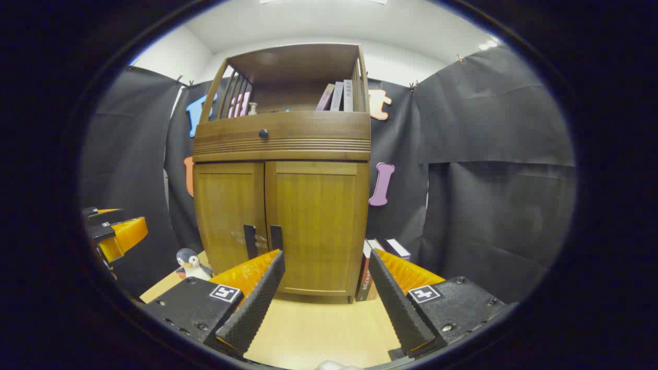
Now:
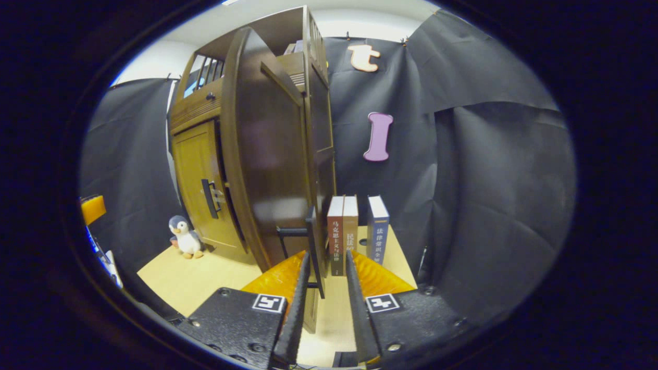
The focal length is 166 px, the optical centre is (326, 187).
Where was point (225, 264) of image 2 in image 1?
hidden
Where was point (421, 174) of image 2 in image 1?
[412, 214]
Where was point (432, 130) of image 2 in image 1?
[424, 177]
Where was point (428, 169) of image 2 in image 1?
[418, 211]
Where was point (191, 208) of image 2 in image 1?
[211, 247]
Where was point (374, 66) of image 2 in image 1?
[385, 115]
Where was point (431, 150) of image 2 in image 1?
[422, 195]
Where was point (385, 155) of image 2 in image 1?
[385, 201]
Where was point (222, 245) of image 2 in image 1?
hidden
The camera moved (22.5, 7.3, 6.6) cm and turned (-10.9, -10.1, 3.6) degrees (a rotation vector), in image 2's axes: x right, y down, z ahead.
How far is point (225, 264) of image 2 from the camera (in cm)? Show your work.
In image 1: hidden, so can't triangulate
Depth by eye ≈ 53.7 cm
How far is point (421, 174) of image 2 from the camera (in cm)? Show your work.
In image 1: (412, 214)
Lens distortion: too large to triangulate
Depth by eye ≈ 87.4 cm
